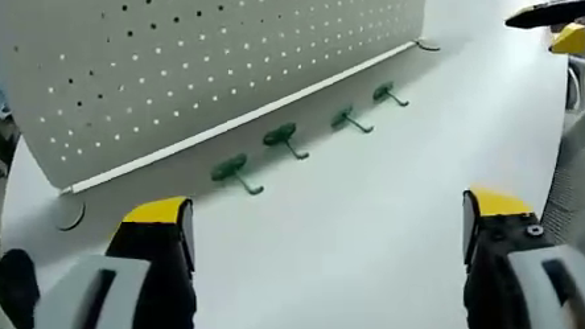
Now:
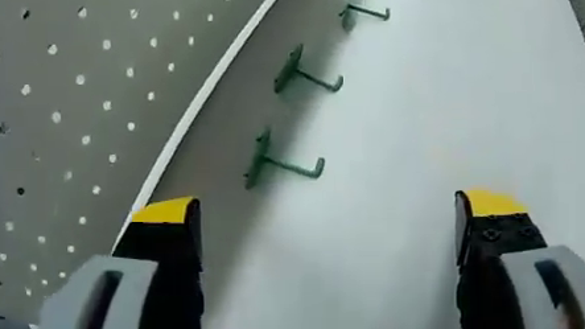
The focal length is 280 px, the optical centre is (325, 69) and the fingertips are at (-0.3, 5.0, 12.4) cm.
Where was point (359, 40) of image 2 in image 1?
[338, 138]
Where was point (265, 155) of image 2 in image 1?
[234, 171]
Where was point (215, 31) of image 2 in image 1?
[235, 100]
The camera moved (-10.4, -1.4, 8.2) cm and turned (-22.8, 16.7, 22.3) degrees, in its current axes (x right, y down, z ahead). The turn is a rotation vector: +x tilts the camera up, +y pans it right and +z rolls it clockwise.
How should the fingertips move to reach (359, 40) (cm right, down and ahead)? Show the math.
In image 1: (338, 138)
Lens distortion: small
Without the rotation = (338, 138) rotated by (22.8, -16.7, -22.3) degrees = (260, 33)
Parallax in x = 260 - 359 = -99 px
Pixels from centre = 260 - 325 = -65 px
Depth = (focal length · move right - pixels from centre · move ahead) / parallax = (280 · (-10.4) - (-65) · 8.2) / (-99) = (-2912 - (-533)) / (-99) = -2379 / (-99) = 24.0 cm
Right of the camera = (x - centre x) · depth / focal length = (359 - 325) · 24.0 / 280 = 2.9 cm
Down from the camera = (y - centre y) · depth / focal length = (40 - 69) · 24.0 / 280 = -2.5 cm
From the fingertips = (right, down, depth) - fingertips = (2.9, -2.5, 24.0) - (-0.3, 5.0, 12.4) = (3.2, -7.5, 11.6) cm
Between the fingers? no
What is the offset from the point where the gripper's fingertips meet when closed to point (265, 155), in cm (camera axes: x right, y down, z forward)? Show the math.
In image 1: (234, 171)
Lens distortion: large, but it mostly cancels out here
Without the rotation = (234, 171) rotated by (22.8, -16.7, -22.3) degrees = (175, 106)
Parallax in x = 175 - 265 = -90 px
Pixels from centre = 175 - 325 = -150 px
Depth = (focal length · move right - pixels from centre · move ahead) / parallax = (280 · (-10.4) - (-150) · 8.2) / (-90) = (-2912 - (-1230)) / (-90) = -1682 / (-90) = 18.7 cm
Right of the camera ≈ -4.2 cm
Down from the camera ≈ 6.0 cm
From the fingertips = (right, down, depth) - fingertips = (-4.2, 6.0, 18.7) - (-0.3, 5.0, 12.4) = (-3.9, 1.0, 6.3) cm
Between the fingers? no
